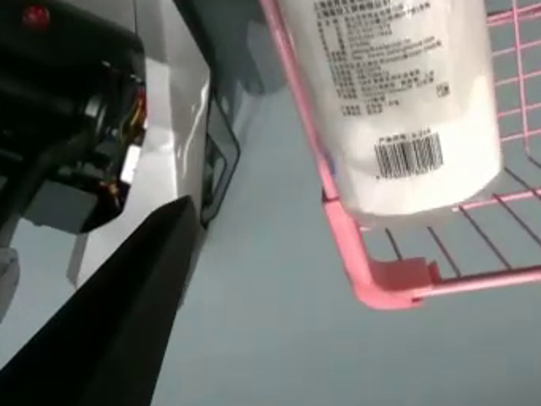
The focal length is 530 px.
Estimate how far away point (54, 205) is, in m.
0.93
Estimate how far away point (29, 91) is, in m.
0.72
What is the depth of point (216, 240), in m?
1.08
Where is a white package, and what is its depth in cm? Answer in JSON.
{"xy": [381, 3], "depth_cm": 18.1}
